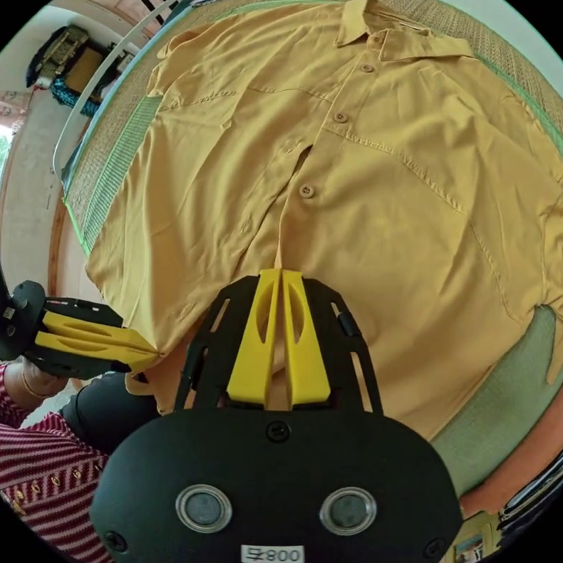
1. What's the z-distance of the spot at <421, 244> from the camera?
approx. 6.2 in
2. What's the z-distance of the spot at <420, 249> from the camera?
approx. 6.2 in
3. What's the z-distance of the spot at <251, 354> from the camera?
approx. 2.8 in
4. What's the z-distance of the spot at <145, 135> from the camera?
approx. 9.7 in
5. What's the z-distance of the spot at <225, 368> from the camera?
approx. 2.6 in
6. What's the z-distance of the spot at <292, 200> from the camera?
approx. 7.1 in
